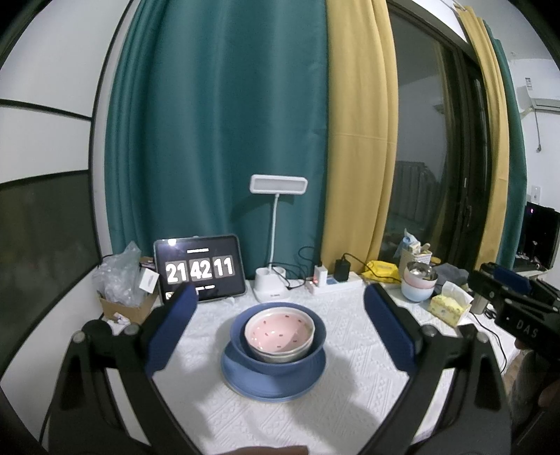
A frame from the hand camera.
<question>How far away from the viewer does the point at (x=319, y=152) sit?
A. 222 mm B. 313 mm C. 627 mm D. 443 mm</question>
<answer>C. 627 mm</answer>
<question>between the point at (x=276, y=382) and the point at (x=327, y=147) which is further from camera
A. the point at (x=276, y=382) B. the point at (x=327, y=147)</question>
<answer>B. the point at (x=327, y=147)</answer>
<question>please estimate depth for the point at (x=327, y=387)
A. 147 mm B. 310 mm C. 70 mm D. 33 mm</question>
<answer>B. 310 mm</answer>
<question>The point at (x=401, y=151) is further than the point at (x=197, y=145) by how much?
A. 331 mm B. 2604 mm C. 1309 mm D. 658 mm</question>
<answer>D. 658 mm</answer>
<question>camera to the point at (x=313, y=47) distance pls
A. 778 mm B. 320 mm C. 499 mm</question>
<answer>C. 499 mm</answer>
